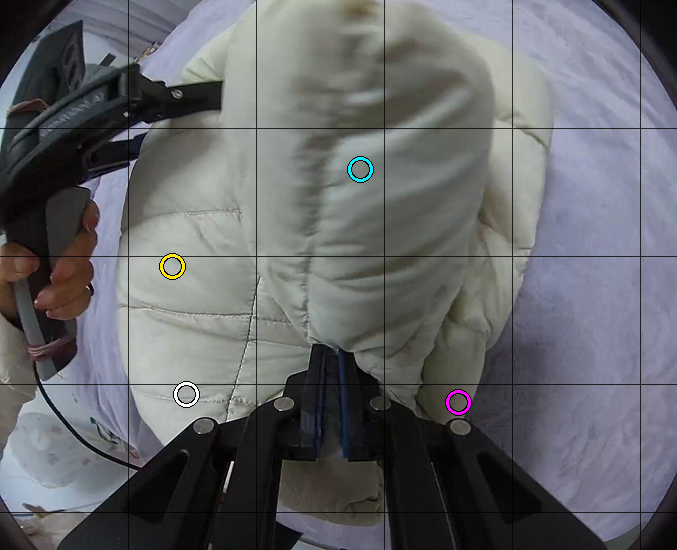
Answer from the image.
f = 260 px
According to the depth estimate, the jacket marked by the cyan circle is 49 mm from the camera.
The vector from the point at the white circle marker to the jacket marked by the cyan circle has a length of 136 mm.
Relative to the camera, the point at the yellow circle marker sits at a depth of 127 mm.
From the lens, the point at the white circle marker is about 116 mm away.
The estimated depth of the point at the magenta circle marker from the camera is 85 mm.
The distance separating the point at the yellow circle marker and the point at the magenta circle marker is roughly 156 mm.
